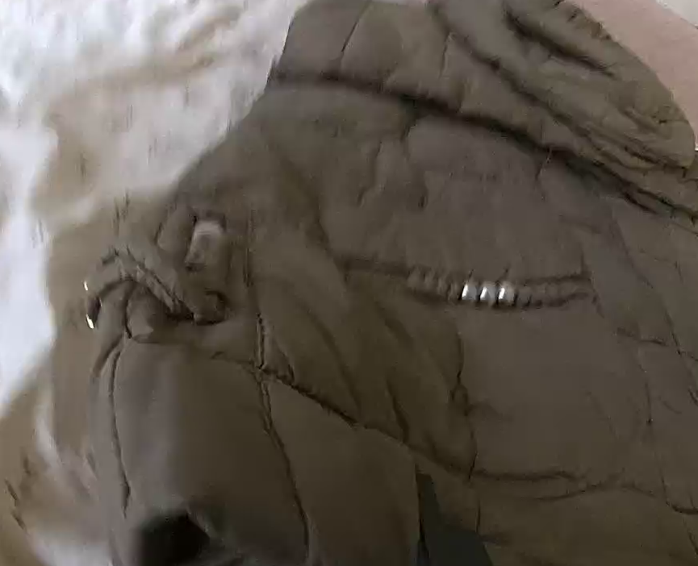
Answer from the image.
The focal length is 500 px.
The distance from the camera to the olive-brown quilted jacket at [453, 307] comes out to 21.4 cm.
The straight-line distance between the olive-brown quilted jacket at [453, 307] and the spot at pixel [596, 121] is 25.2 cm.
From the spot at pixel [6, 268] to the spot at pixel [478, 441] it is 20.4 cm.
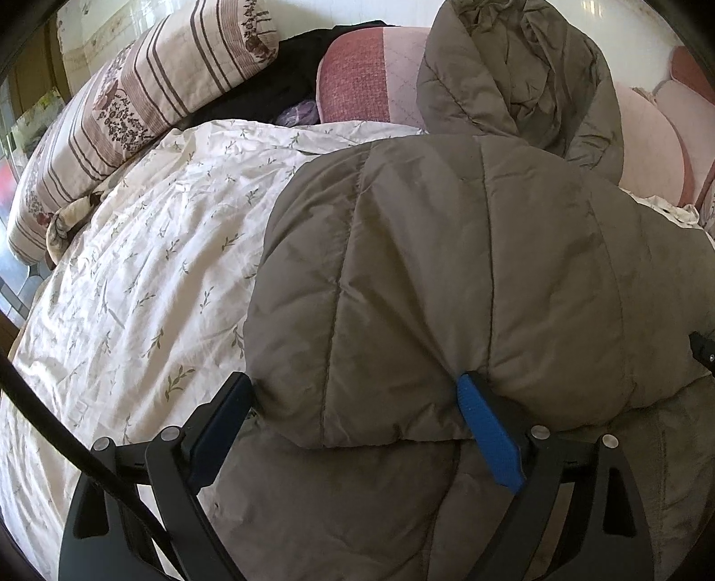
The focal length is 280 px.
The distance from the camera to the olive-grey quilted jacket at [447, 267] comes out to 11.1 cm.
The straight-line distance between the white duvet at [155, 267] and the spot at pixel [138, 260] is 4.6 cm.
From the black garment at [285, 74] to the olive-grey quilted jacket at [447, 267] it is 43.6 cm.
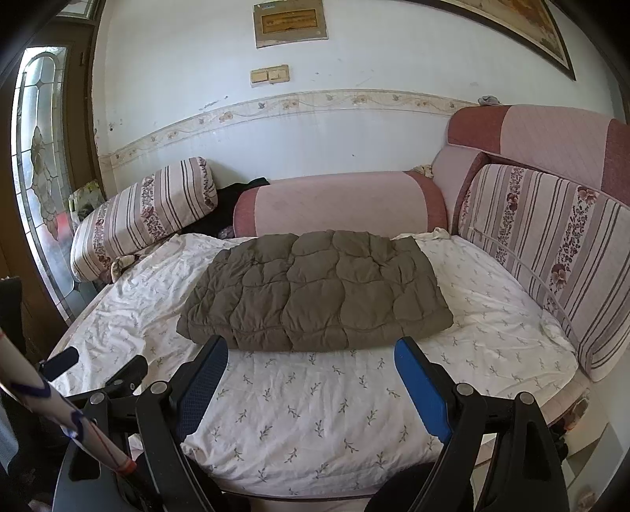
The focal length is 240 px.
The distance from the camera to the spot at pixel [341, 220] comes out to 80.9 cm.
The straight-line distance between the spot at pixel [365, 228] and the long pink bolster cushion at [339, 205] is 12.2 cm.
From the spot at pixel [449, 412] to the white leaf-print sheet at [315, 414] it is 29.3 cm.
